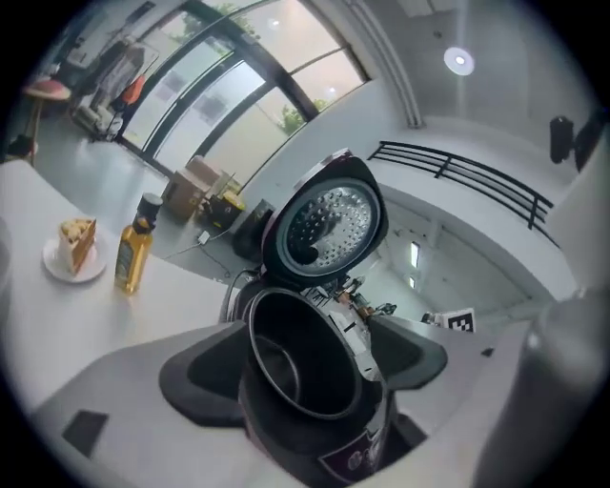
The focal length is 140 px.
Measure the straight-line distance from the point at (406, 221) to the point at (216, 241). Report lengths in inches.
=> 135.5 in.
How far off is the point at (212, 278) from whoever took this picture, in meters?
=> 1.285 m.
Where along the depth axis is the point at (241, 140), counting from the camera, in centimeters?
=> 197.2 cm.
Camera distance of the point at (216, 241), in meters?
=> 1.809 m.
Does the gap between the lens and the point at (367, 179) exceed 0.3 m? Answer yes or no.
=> No.
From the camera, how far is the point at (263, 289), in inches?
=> 9.5 in.
